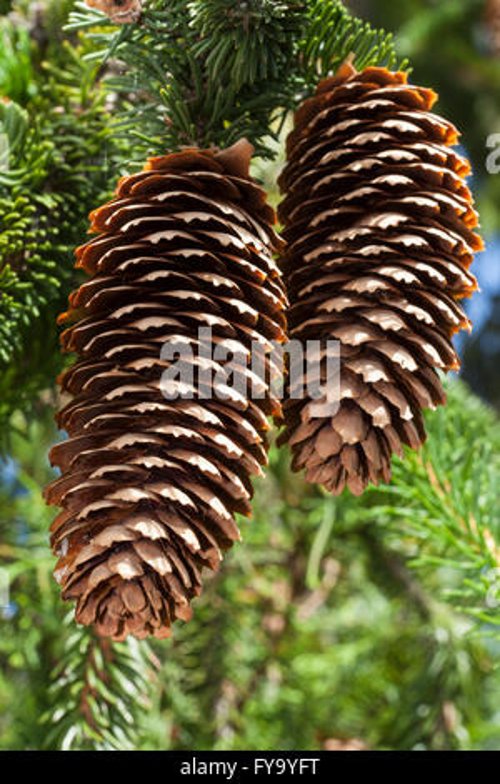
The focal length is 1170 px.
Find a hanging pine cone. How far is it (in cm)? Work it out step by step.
Location: (122, 411)
Endpoints: (122, 638), (202, 150)
Size in pixels = sqrt((202 - 122)^2 + (638 - 150)^2) = 495 px
Actual size ≈ 11.5 cm
Distance = focal length * actual size / size in pixels = 1170 * 11.5 / 495 = 27.2 cm
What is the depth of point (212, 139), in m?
0.307
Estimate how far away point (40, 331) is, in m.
0.349
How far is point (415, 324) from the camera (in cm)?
28.8
